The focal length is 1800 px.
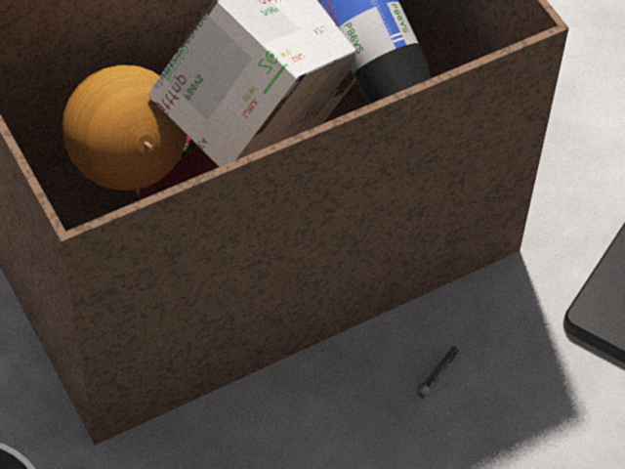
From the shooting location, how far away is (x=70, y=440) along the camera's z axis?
1077 millimetres

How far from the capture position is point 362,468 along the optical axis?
1.07 meters

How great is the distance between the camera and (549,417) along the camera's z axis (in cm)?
109.4

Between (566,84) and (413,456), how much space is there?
307mm

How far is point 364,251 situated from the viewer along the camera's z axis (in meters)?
1.06

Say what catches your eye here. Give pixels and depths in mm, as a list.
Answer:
- bottle (379,46): 1044 mm
- box (255,75): 1002 mm

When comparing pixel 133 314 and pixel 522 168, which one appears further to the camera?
pixel 522 168

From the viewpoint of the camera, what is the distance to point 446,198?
105.8 centimetres

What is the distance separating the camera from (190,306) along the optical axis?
1005 millimetres

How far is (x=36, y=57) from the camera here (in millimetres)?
1089

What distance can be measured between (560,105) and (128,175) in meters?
0.33

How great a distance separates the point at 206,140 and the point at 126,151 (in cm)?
4.9

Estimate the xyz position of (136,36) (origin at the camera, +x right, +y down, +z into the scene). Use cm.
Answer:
(-11.0, -12.3, 112.2)

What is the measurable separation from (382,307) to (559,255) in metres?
0.12

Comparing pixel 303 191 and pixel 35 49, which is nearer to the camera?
pixel 303 191

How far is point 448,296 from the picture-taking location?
114.0 centimetres

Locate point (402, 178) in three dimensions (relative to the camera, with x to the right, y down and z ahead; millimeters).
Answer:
(51, -32, 1013)

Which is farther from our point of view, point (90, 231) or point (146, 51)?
point (146, 51)
